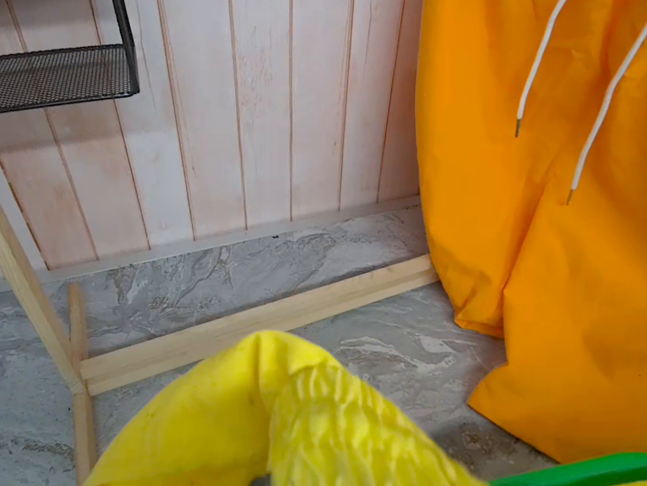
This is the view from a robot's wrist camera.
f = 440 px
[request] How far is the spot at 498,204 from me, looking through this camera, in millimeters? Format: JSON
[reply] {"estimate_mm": 493}
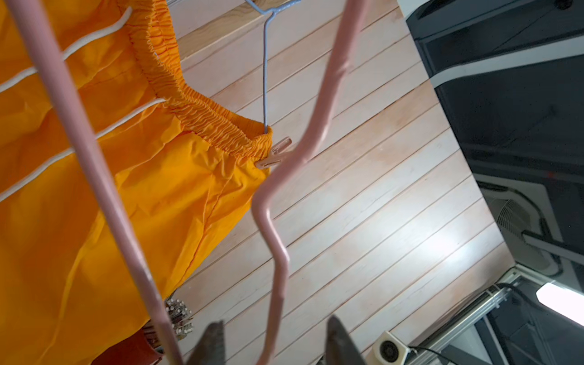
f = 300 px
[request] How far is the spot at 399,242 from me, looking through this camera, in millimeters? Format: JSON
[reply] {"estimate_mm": 842}
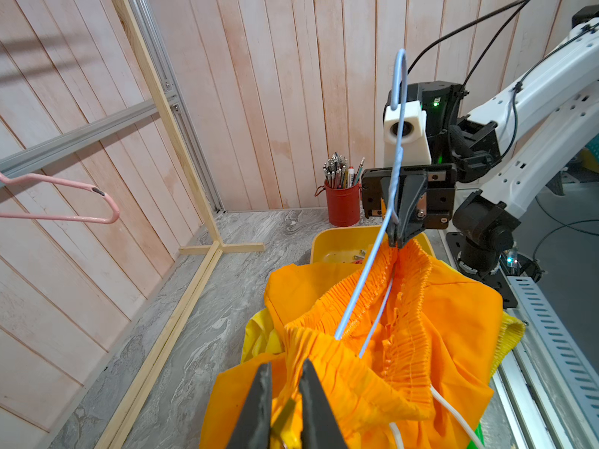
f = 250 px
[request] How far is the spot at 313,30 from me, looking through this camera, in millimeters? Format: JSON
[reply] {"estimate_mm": 643}
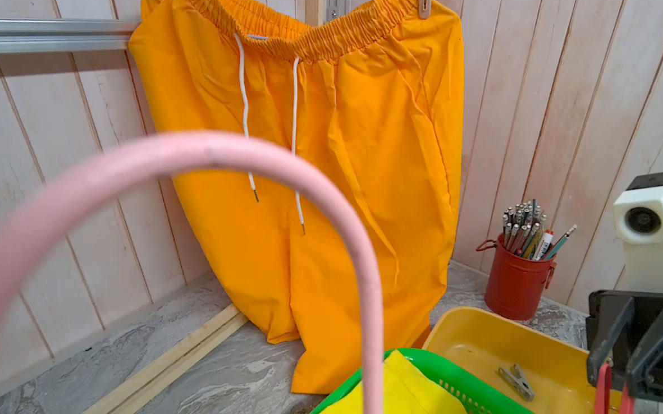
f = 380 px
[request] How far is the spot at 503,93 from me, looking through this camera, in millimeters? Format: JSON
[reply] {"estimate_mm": 675}
